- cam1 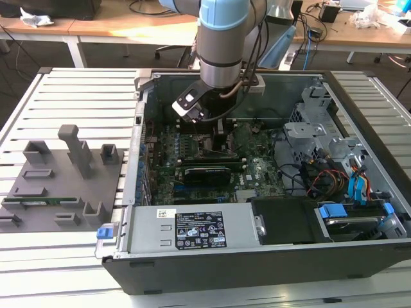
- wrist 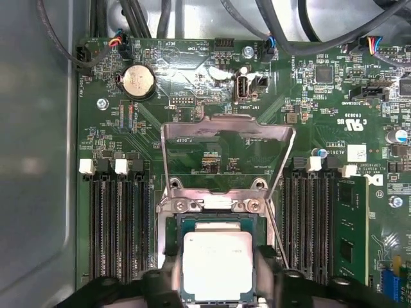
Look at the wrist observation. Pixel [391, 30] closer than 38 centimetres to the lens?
yes
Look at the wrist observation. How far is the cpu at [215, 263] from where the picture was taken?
15.5 centimetres, roughly.
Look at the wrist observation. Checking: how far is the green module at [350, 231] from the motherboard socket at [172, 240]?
I get 10.9 centimetres.
